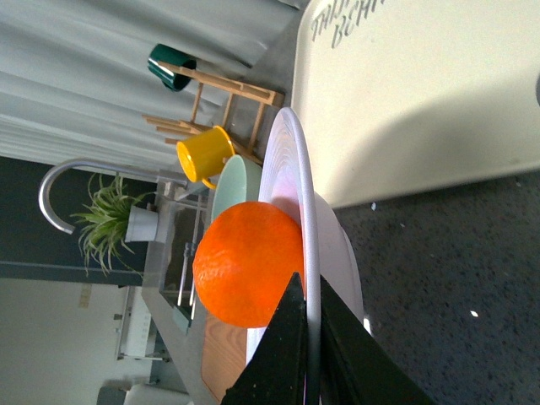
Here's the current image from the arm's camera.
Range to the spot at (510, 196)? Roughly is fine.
0.17 m
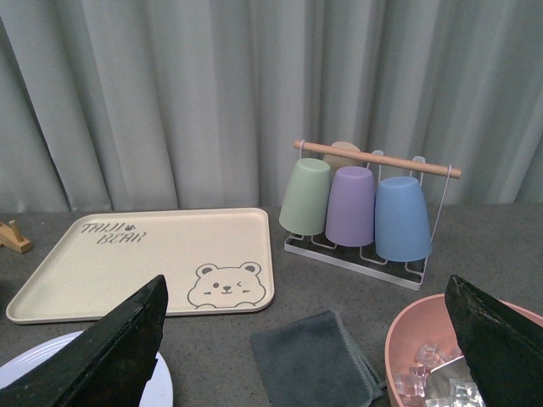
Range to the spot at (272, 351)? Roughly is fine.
0.42 m
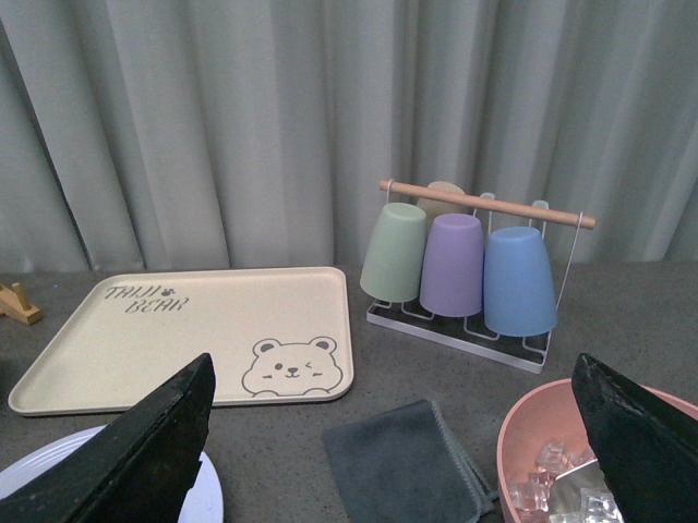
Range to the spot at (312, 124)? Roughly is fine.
0.62 m
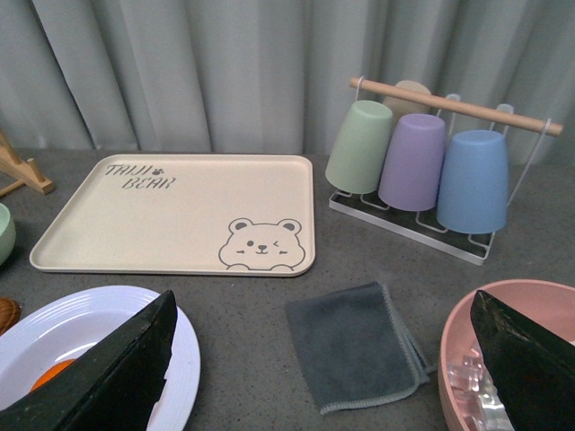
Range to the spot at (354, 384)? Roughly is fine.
0.35 m
